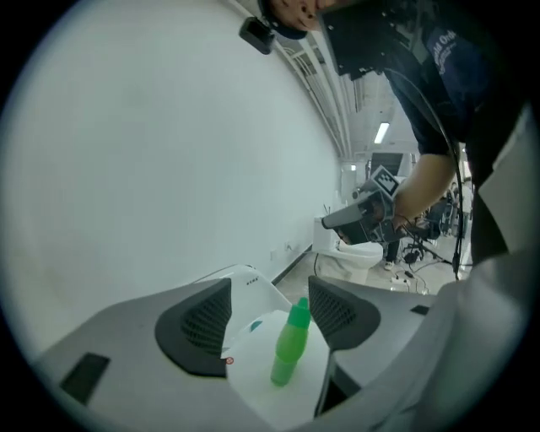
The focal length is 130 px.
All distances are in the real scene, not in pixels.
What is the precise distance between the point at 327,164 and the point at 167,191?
327.5cm

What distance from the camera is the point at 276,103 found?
1.069 m

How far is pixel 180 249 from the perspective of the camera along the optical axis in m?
0.519

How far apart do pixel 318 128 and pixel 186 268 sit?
122.29 inches

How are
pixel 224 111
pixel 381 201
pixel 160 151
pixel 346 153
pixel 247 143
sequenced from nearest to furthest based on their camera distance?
pixel 381 201 → pixel 160 151 → pixel 224 111 → pixel 247 143 → pixel 346 153

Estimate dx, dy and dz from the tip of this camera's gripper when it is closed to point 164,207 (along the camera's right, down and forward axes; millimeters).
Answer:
(-464, -90, 343)

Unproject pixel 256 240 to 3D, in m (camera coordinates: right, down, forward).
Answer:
(-0.118, 0.201, 1.027)

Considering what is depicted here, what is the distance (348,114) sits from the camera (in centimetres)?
235.6

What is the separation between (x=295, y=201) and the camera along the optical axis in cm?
153.2

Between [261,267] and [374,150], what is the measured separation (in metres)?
6.423

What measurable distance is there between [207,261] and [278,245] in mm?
764

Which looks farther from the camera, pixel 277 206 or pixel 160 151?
pixel 277 206

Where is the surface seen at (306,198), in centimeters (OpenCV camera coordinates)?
(52.4, -25.2, 183.7)

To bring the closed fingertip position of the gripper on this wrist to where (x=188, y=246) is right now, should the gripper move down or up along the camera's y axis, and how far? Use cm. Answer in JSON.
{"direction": "down", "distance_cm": 10.1}

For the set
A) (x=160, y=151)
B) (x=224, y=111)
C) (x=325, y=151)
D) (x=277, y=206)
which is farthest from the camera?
(x=325, y=151)

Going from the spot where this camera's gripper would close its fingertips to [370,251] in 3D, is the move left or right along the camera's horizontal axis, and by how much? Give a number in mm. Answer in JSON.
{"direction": "right", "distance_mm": 995}

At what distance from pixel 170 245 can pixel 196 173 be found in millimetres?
365

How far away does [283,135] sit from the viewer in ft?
3.979

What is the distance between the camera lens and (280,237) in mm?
1314

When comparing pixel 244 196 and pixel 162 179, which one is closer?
pixel 162 179

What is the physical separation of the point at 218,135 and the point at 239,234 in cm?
63.4

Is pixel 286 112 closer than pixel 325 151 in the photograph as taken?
Yes

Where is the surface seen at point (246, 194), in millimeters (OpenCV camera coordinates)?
(-170, -148, 868)

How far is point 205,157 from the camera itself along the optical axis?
0.586 metres

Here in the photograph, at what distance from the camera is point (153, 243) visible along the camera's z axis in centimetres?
41.9

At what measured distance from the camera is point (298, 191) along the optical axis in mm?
1575

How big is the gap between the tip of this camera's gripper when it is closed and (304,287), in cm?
171.9
